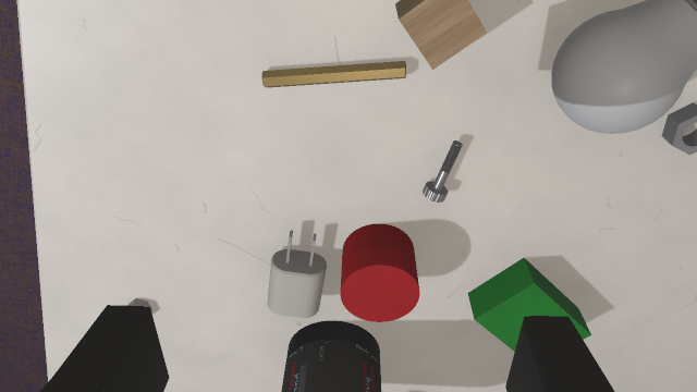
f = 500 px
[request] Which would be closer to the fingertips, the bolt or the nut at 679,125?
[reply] The bolt.
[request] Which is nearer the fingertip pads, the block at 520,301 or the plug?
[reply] The plug.
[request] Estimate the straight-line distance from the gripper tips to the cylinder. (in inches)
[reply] 5.2 inches.
